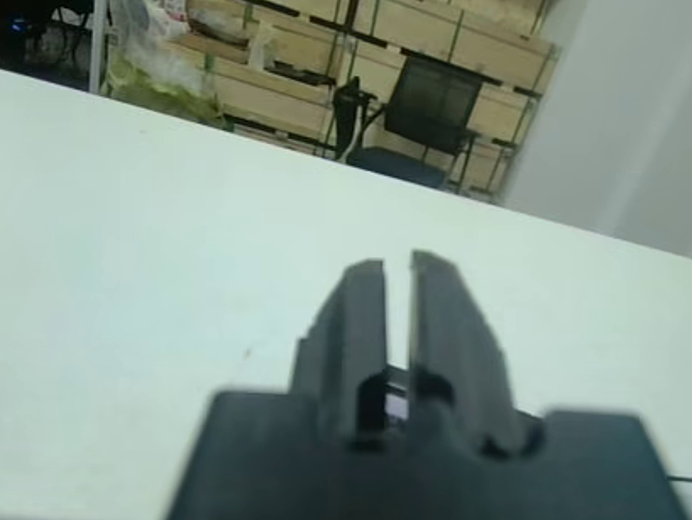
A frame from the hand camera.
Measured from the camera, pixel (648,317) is 47.1cm away.
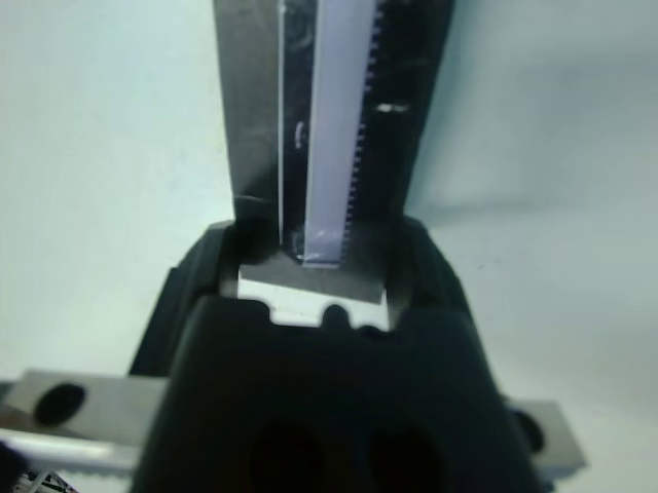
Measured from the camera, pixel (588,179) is 10.2cm away.
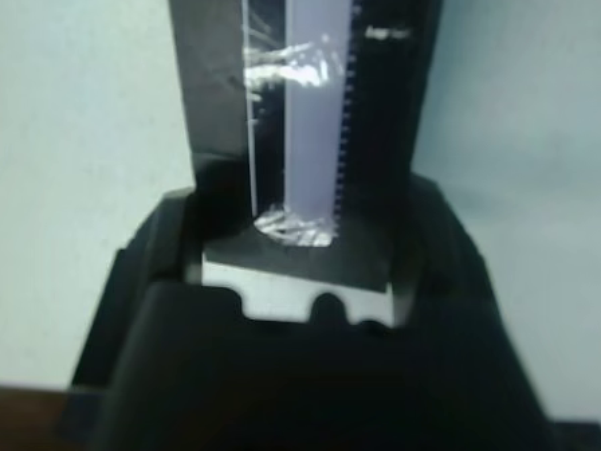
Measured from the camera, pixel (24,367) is 17.6cm away.
